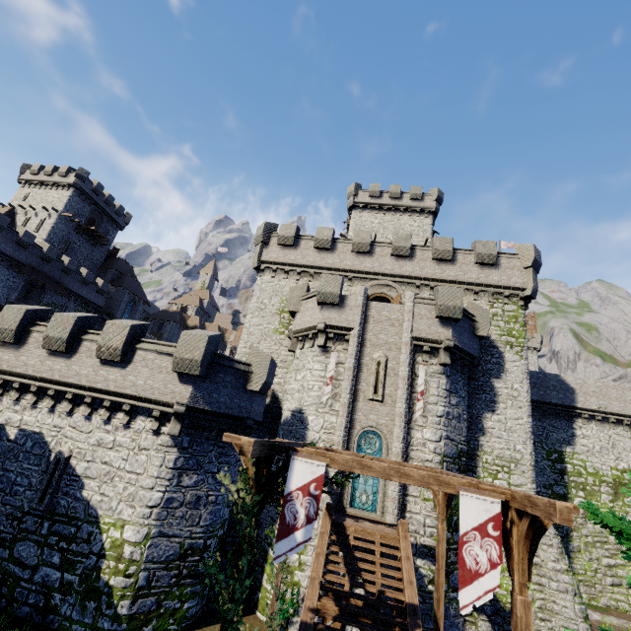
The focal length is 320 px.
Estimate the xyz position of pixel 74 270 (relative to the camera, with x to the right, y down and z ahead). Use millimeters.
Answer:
(-31828, -5923, 41656)

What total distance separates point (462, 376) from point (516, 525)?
12828mm

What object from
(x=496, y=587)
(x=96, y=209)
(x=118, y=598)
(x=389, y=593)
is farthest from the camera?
(x=96, y=209)

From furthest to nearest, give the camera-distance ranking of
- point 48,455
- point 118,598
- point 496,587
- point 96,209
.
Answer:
point 96,209
point 48,455
point 118,598
point 496,587

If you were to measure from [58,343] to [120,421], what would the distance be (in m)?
5.05

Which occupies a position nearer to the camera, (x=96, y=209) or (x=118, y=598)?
(x=118, y=598)

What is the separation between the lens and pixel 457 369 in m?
18.5

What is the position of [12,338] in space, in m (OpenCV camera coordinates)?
(-14.92, 1.14, 15.53)

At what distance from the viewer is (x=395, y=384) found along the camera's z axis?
1745 centimetres

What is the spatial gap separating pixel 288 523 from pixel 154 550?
9.49m

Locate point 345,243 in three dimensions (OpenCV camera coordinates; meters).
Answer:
(2.38, -5.73, 24.94)

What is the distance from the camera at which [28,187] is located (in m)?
48.0

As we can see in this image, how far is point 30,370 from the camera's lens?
49.7 feet

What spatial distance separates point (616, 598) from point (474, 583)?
86.5 feet

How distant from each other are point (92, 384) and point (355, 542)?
13.2 metres

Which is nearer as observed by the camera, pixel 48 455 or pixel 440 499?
pixel 440 499

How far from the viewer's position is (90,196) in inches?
1935

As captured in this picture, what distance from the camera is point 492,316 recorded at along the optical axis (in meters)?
21.8

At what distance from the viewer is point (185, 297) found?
71.6 m

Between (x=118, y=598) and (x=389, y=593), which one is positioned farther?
(x=118, y=598)

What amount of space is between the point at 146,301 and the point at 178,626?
52468 mm

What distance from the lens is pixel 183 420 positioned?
13883 millimetres

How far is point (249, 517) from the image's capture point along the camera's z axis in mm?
7176
